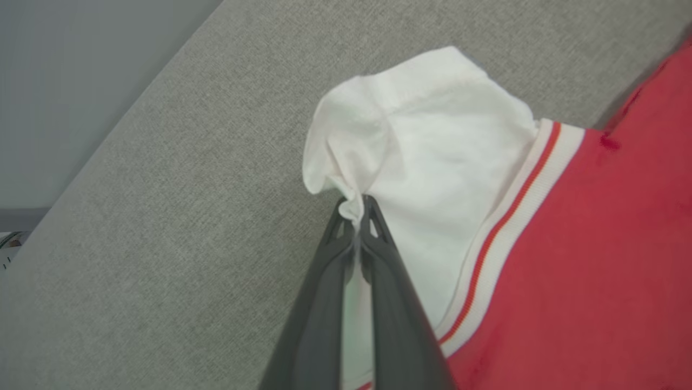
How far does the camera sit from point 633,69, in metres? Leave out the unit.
0.12
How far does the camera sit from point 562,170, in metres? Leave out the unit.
0.12
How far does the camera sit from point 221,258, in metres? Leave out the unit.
0.14
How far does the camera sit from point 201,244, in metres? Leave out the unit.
0.14
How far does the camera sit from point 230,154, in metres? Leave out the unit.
0.15
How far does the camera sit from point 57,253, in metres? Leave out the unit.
0.16
